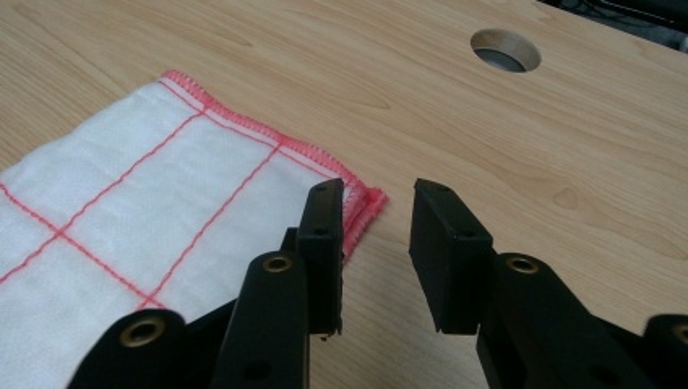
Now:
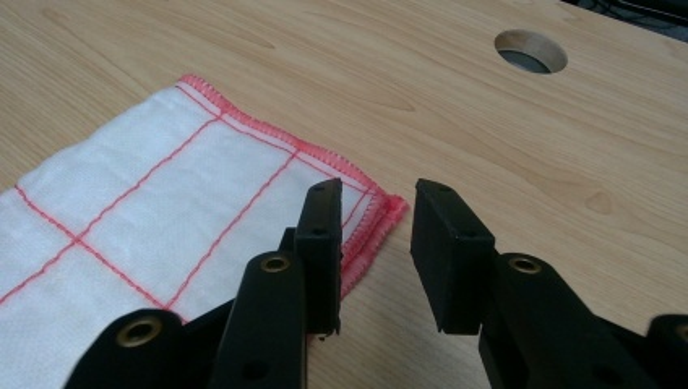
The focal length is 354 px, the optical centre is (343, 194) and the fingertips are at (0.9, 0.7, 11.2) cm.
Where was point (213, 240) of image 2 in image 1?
[196, 232]
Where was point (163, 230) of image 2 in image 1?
[146, 223]
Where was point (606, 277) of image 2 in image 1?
[569, 270]
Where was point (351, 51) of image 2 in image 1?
[330, 48]
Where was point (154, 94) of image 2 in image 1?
[137, 90]
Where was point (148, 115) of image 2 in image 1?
[131, 111]
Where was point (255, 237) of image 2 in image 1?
[238, 229]
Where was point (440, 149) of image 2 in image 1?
[414, 146]
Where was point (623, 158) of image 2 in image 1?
[591, 154]
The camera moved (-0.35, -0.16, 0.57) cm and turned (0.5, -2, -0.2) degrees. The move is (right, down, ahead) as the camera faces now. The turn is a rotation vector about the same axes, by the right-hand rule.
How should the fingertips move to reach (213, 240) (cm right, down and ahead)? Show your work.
In image 1: (196, 232)
Lens distortion: small
Corrected for the turn = (196, 232) rotated by (-0.5, 2, 0.2) degrees = (210, 234)
Shift in y = 234 - 240 = -6 px, too small to triangulate
Estimated depth ~ 14.8 cm
Right of the camera = (x - centre x) * depth / focal length = (213 - 343) * 14.8 / 354 = -5.4 cm
Down from the camera = (y - centre y) * depth / focal length = (240 - 194) * 14.8 / 354 = 1.9 cm
Offset = (right, down, depth) - fingertips = (-5.4, 1.9, 14.8) - (0.9, 0.7, 11.2) = (-6.3, 1.2, 3.6) cm
Between the fingers? no
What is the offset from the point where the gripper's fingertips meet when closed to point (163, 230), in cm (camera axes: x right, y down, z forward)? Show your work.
In image 1: (146, 223)
Lens distortion: small
Corrected for the turn = (146, 223) rotated by (-0.5, 2, 0.2) degrees = (162, 225)
Shift in y = 225 - 230 = -5 px, too small to triangulate
Estimated depth ~ 14.8 cm
Right of the camera = (x - centre x) * depth / focal length = (163 - 343) * 14.8 / 354 = -7.5 cm
Down from the camera = (y - centre y) * depth / focal length = (230 - 194) * 14.8 / 354 = 1.5 cm
Offset = (right, down, depth) - fingertips = (-7.5, 1.5, 14.8) - (0.9, 0.7, 11.2) = (-8.4, 0.8, 3.6) cm
Between the fingers? no
